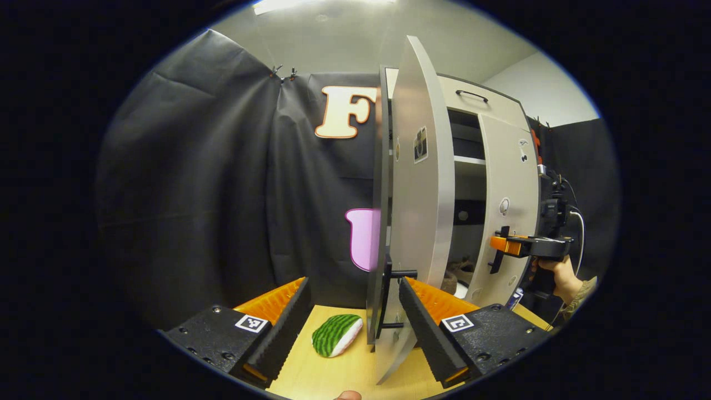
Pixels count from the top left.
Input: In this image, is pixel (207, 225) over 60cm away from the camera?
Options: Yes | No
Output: No
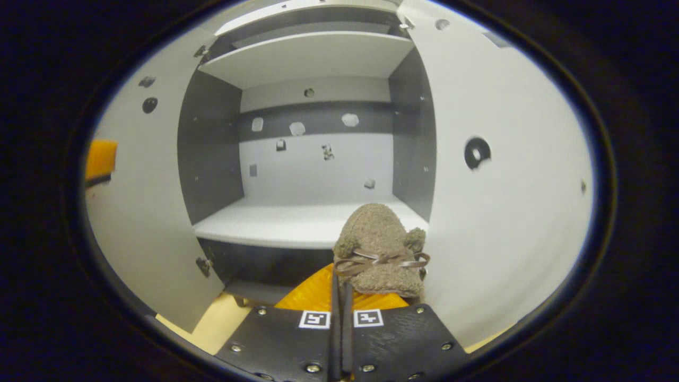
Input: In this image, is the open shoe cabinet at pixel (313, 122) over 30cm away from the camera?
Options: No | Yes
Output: Yes
